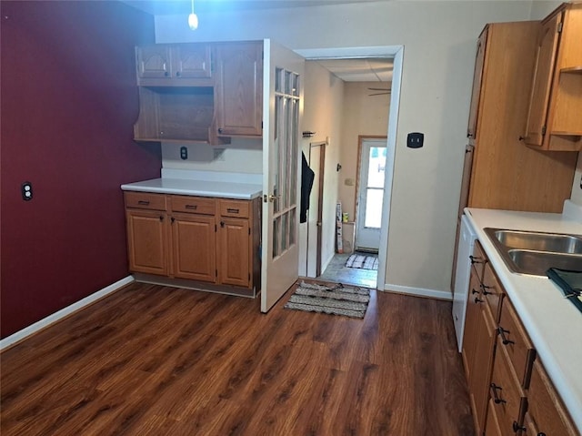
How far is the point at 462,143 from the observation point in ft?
10.8

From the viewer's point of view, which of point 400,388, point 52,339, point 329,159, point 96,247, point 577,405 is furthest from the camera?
point 329,159

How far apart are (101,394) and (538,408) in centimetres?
208

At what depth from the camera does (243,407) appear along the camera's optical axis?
2.16 meters

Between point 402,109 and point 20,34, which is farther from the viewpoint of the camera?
point 402,109

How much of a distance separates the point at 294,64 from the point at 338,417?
8.27ft

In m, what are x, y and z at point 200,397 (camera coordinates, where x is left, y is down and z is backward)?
(0.49, 0.97, -2.24)

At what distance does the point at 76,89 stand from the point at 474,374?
312 centimetres

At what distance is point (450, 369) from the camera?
2525 mm

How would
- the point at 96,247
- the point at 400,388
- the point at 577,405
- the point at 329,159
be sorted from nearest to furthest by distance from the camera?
the point at 577,405 < the point at 400,388 < the point at 96,247 < the point at 329,159

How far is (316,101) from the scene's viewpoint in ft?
16.4

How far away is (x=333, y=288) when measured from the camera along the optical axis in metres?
3.73

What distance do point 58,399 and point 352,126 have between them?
604 cm

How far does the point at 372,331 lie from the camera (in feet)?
9.78

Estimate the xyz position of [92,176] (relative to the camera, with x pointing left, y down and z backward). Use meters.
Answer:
(1.53, -0.32, -3.20)

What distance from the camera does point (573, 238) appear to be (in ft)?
6.98

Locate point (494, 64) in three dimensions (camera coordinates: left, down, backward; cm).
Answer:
(-129, -97, -262)

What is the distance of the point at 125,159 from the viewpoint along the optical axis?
3.55 m

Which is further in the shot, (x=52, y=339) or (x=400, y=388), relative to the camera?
(x=52, y=339)

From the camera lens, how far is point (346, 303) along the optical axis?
3.41m

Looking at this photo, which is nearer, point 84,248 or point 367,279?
point 84,248

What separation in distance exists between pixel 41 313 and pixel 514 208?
130 inches

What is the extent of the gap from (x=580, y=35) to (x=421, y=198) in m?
1.61
